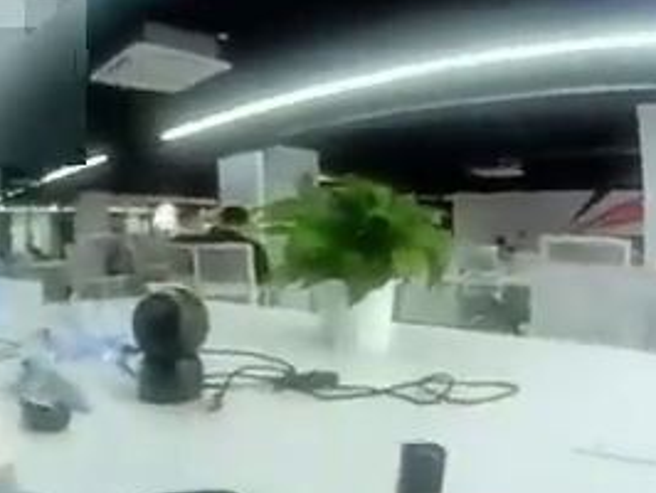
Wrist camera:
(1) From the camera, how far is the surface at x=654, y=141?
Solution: ~391.3 cm
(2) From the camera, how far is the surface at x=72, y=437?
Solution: ~44.0 cm
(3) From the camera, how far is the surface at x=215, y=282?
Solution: ~354.2 cm
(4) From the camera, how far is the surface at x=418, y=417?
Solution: ~56.9 cm
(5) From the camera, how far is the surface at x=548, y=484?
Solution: ~38.2 cm
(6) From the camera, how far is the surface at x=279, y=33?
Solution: ~370.3 cm
